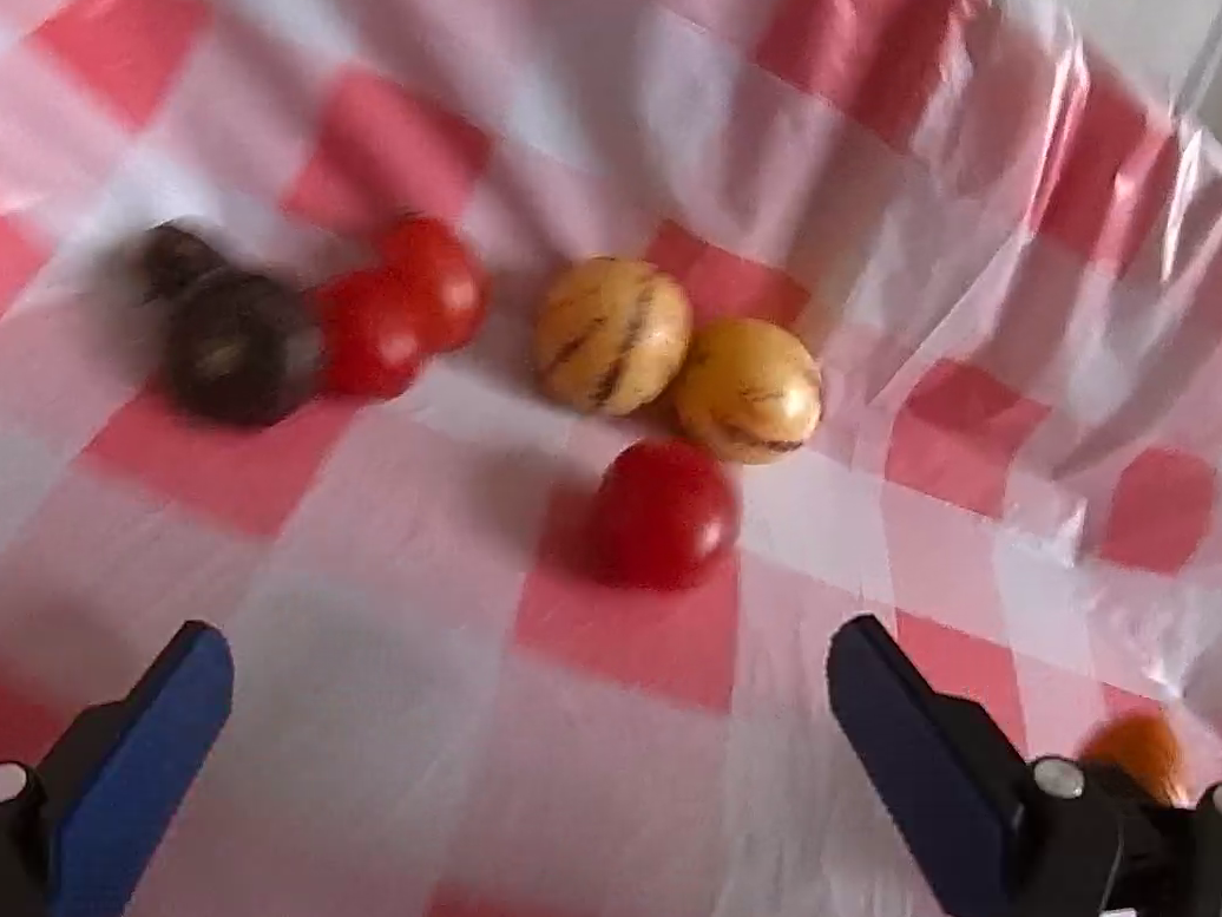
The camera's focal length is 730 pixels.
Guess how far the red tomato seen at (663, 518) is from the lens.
16.5 centimeters
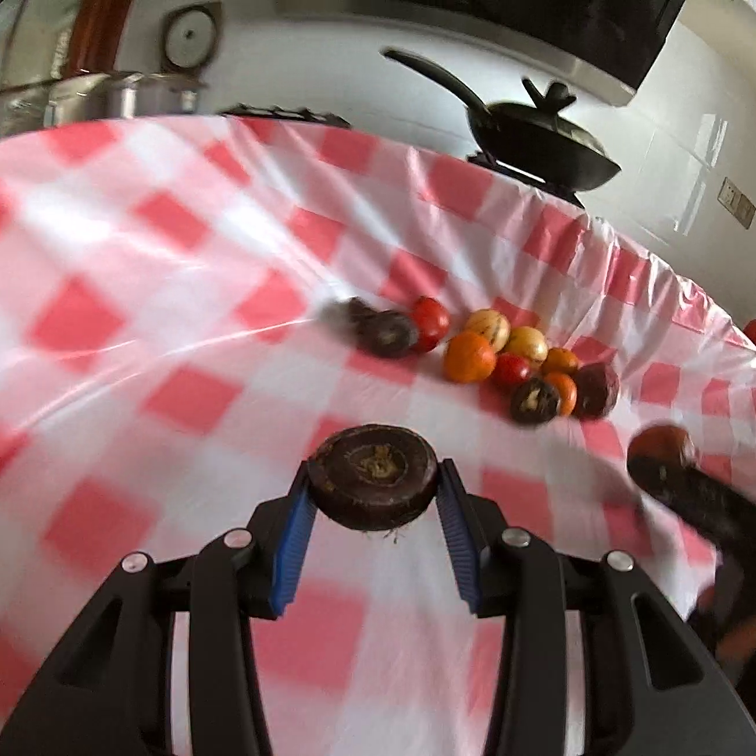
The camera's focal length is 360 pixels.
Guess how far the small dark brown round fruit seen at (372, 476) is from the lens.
10.5 centimeters
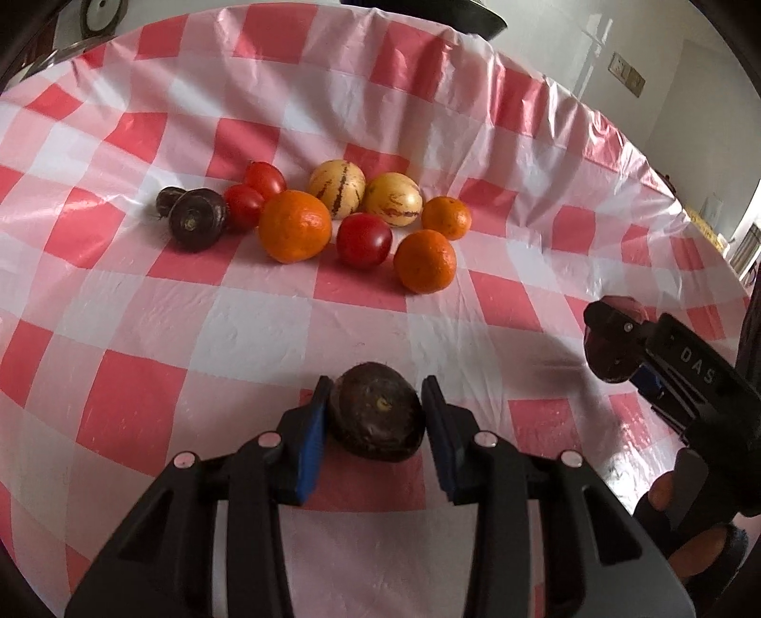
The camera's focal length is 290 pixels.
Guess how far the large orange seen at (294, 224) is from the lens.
15.0 centimeters
